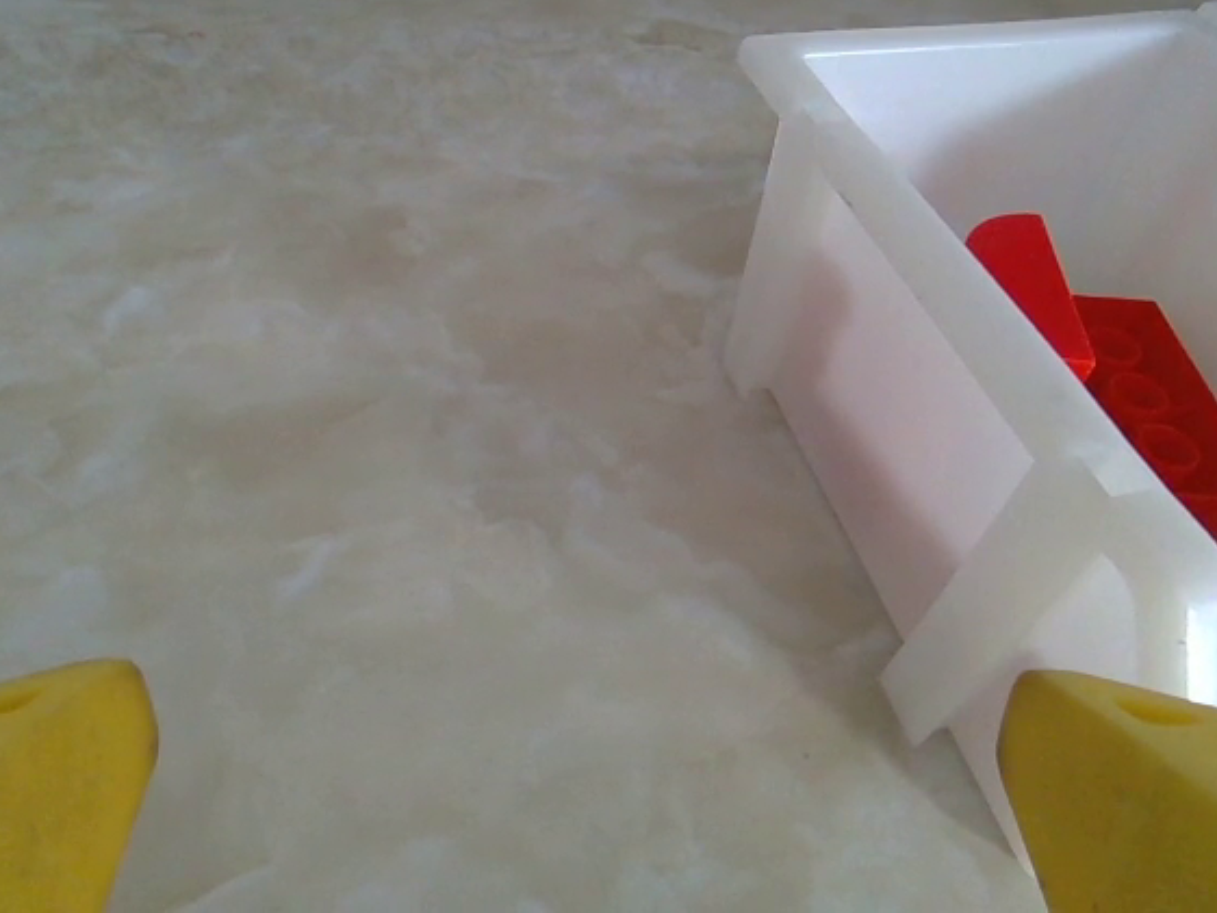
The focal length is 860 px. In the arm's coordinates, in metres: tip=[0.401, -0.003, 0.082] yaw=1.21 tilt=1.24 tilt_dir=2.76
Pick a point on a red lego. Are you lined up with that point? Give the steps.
Red lego: at (1150, 387)
Where the gripper would land if lowered vertically: (546, 893)
Offset right in the picture ≈ 0.136 m
Offset up in the picture ≈ 0.099 m
Picture right, in the arm's axes = (cos(yaw), sin(yaw)) = (cos(1.21), sin(1.21)) = (0.353, 0.936)
Picture up, in the arm's axes = (-sin(yaw), cos(yaw)) = (-0.936, 0.353)
Move = offset right · picture right + offset up · picture up = 0.136 · (0.353, 0.936) + 0.099 · (-0.936, 0.353) = (-0.045, 0.162) m
Target = tip + move = (0.401, -0.003) + (-0.045, 0.162) = (0.356, 0.159) m
Distance to move = √((-0.045)² + 0.162²) = 0.168 m
Lined up (within 0.02 m)? 0.168 ≥ 0.02, so no
